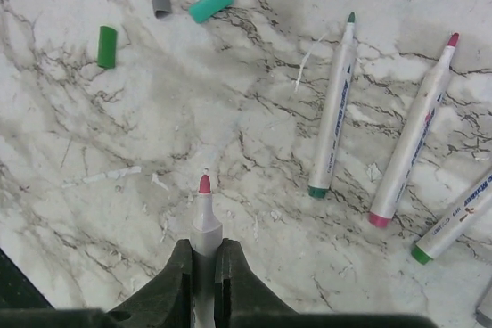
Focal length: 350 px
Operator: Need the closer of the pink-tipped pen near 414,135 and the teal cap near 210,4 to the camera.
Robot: pink-tipped pen
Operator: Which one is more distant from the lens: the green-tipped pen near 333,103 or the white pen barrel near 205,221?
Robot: green-tipped pen
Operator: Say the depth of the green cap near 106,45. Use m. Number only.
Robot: 0.275
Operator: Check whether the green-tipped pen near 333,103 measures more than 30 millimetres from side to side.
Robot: no
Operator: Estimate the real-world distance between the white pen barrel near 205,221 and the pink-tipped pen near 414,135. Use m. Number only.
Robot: 0.137
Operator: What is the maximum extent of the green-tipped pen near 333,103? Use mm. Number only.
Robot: 111
